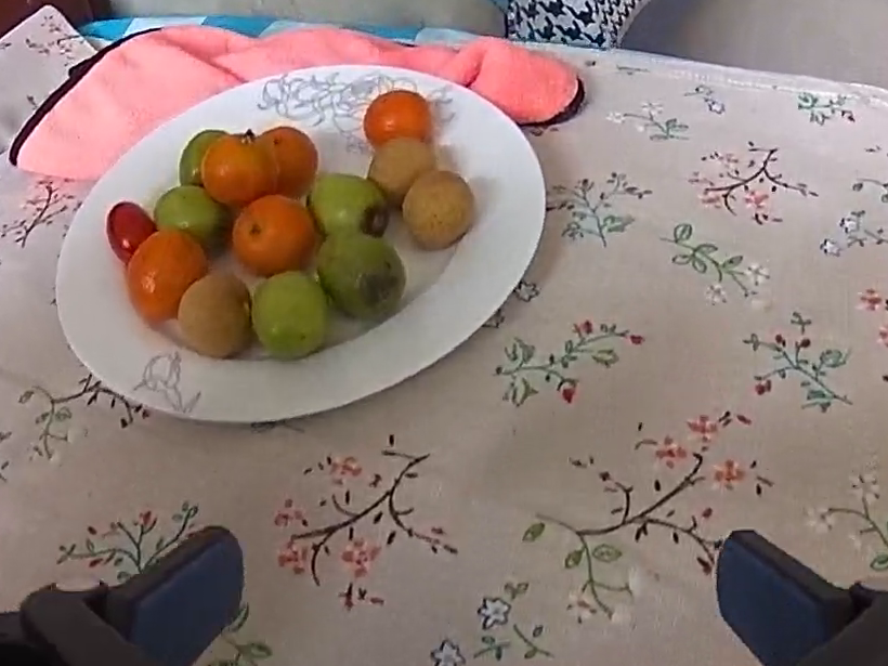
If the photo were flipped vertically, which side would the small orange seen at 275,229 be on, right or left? Left.
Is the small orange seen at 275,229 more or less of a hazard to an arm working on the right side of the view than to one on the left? Less.
